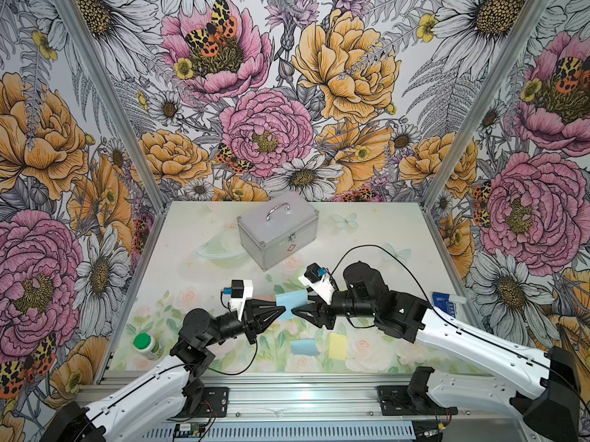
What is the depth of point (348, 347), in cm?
85.3
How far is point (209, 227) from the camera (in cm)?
117.1
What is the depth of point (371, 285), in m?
0.532
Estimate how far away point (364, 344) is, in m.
0.857
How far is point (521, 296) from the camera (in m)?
0.792
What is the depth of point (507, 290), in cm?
84.0
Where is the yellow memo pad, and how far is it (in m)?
(338, 348), 0.851 m
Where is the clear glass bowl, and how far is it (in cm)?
(227, 250), 108.0 cm
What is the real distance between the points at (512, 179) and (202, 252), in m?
1.045
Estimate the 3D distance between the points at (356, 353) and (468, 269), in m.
0.534
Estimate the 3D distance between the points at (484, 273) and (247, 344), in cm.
81.3
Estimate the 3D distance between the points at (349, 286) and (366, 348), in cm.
40.3
